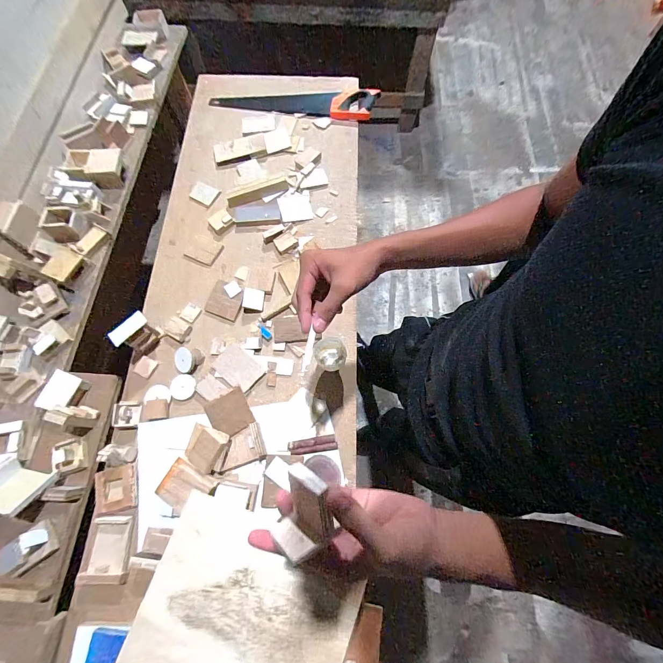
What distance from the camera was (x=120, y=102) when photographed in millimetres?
915

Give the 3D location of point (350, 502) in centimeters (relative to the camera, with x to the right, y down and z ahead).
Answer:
(1.5, 13.8, 25.6)

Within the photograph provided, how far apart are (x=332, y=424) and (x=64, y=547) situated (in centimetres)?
55.0

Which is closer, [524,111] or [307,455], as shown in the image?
[307,455]

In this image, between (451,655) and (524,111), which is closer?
(451,655)

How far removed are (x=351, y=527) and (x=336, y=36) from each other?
1942 millimetres

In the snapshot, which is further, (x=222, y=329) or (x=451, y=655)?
(x=451, y=655)

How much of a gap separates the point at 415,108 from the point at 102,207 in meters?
1.818

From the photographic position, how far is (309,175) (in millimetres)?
873

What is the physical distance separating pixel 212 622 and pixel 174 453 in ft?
0.965

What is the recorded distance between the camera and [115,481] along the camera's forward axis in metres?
0.633

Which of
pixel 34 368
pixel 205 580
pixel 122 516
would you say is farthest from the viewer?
pixel 34 368

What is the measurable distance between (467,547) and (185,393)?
1.999 ft

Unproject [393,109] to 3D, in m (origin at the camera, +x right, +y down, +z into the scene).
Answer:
(0.360, -1.295, 1.850)

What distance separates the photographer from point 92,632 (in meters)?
0.547

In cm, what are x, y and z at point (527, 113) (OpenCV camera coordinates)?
(121.0, -134.6, 195.5)

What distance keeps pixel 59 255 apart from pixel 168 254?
0.793 ft

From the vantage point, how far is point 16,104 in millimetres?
735

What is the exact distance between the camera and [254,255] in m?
0.823

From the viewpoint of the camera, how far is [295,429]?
2.197 ft

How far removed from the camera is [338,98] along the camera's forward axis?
935 mm

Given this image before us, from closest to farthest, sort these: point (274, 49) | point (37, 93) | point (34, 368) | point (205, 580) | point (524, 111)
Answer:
1. point (205, 580)
2. point (34, 368)
3. point (37, 93)
4. point (274, 49)
5. point (524, 111)

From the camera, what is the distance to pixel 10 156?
0.750m
